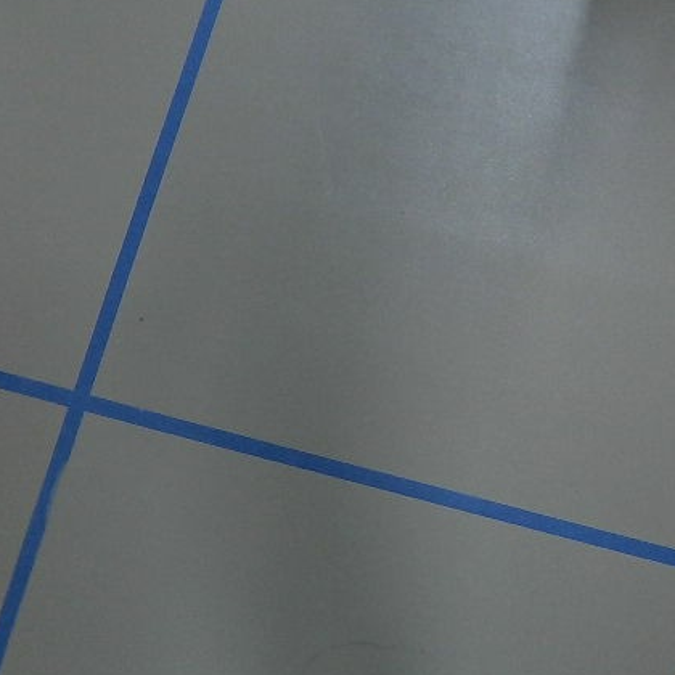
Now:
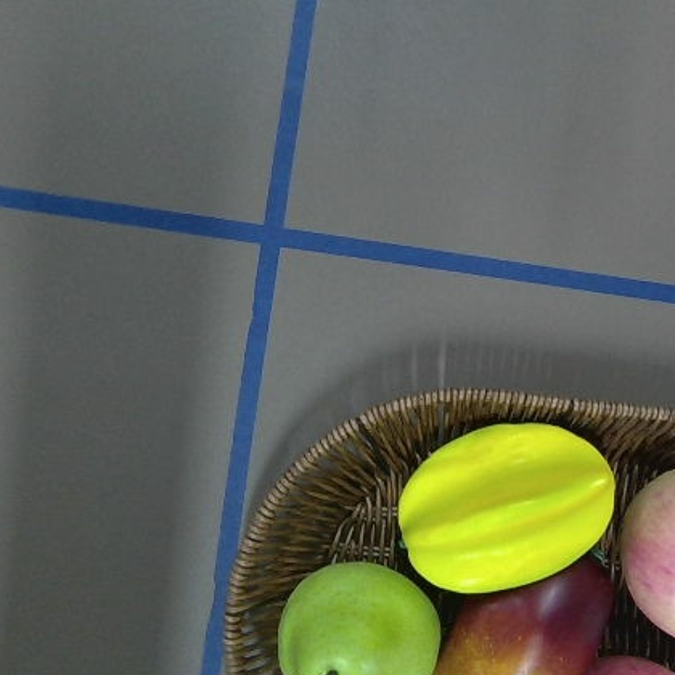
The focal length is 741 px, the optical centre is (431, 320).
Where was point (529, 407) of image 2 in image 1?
out of view
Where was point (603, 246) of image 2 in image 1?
out of view
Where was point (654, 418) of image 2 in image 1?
out of view
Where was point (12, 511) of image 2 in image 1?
out of view
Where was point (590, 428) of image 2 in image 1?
out of view
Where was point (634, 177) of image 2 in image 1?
out of view
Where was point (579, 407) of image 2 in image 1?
out of view
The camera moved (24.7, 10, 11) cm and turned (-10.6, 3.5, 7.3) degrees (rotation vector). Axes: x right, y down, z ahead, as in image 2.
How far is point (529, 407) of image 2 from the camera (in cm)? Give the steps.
In image 1: out of view, so can't triangulate
Estimated depth ≈ 34.6 cm
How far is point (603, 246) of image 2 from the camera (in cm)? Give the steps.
In image 1: out of view, so can't triangulate
Estimated depth ≈ 38.8 cm
